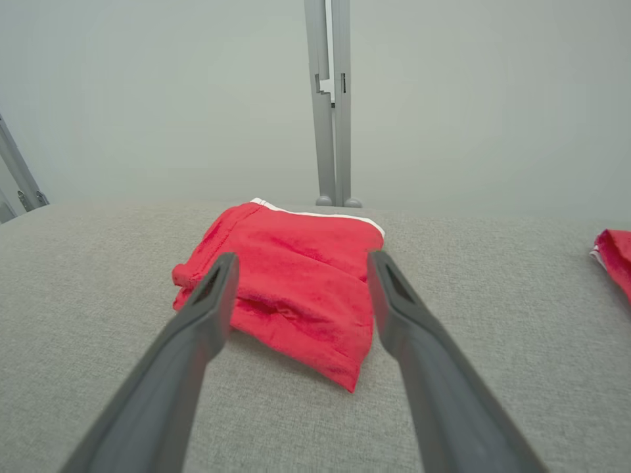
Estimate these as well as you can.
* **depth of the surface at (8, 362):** 24.7 centimeters
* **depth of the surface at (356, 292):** 24.8 centimeters
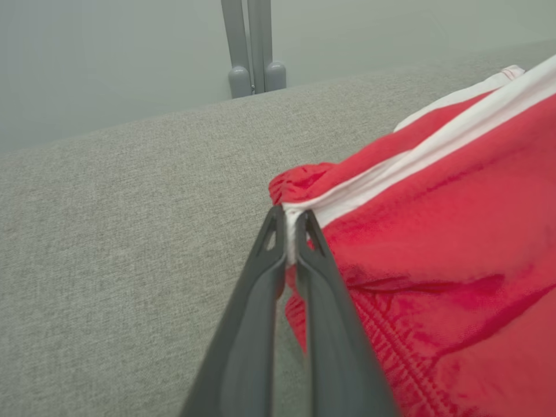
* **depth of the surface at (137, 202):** 17.9 centimeters
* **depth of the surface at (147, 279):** 14.9 centimeters
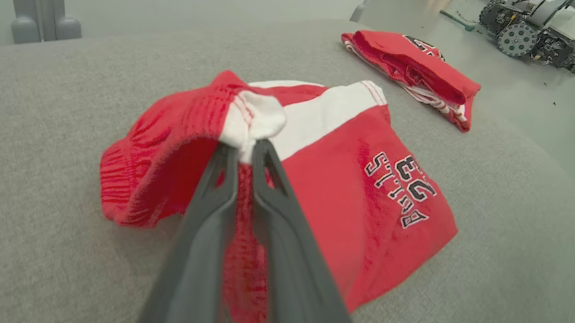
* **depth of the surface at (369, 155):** 26.2 centimeters
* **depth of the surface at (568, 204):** 44.8 centimeters
